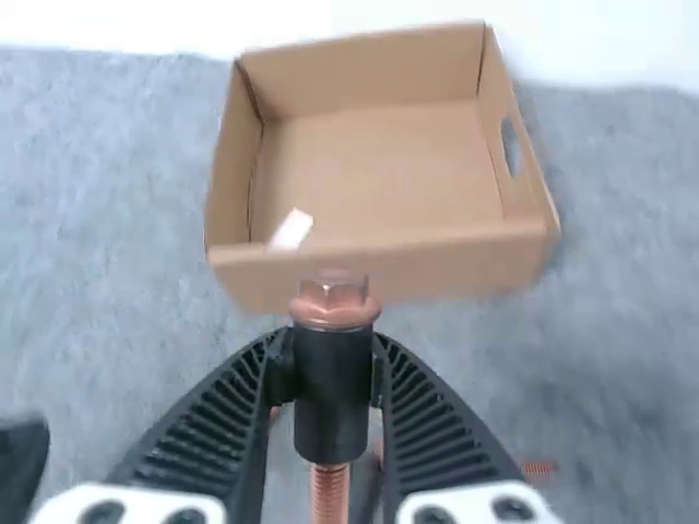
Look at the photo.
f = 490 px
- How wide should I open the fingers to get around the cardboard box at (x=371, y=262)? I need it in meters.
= 0.20
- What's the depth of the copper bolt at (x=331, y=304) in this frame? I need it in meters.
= 0.12
